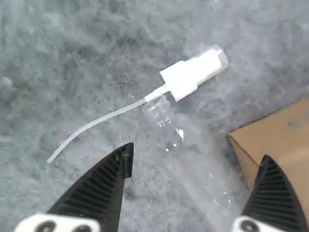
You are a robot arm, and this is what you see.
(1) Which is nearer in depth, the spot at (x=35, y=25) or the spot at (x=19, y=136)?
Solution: The spot at (x=35, y=25).
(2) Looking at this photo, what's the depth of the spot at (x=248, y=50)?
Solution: 15.0 cm.
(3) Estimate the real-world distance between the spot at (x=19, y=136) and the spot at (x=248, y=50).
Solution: 17.4 cm.
